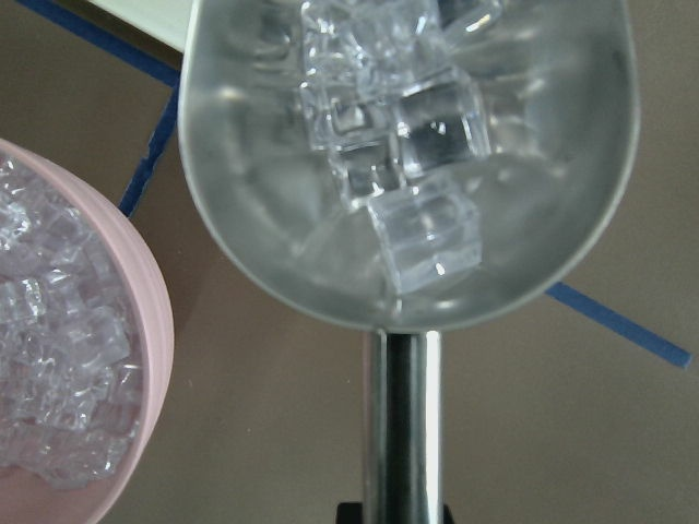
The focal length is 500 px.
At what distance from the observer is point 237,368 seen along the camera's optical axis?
0.997ft

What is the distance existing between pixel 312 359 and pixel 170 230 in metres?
0.11

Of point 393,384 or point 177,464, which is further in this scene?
point 177,464

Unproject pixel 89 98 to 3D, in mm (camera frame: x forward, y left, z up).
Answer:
(288, 150, 92)

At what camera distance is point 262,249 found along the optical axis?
0.15 meters

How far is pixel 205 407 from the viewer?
308mm

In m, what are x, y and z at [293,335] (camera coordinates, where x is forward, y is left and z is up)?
(0.299, 0.034, -0.045)

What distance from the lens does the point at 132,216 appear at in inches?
11.63

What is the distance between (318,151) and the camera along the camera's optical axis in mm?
165

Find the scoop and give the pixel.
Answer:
[405,154]

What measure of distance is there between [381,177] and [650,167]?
0.633 ft

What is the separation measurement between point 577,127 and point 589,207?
0.096 feet

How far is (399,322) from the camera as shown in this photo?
116mm

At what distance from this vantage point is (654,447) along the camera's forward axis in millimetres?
293

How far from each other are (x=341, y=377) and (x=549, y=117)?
0.19 m

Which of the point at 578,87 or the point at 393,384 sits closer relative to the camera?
the point at 393,384

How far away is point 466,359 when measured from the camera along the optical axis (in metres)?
0.29

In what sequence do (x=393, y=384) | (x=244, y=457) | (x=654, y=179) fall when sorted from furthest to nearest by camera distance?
(x=244, y=457)
(x=654, y=179)
(x=393, y=384)
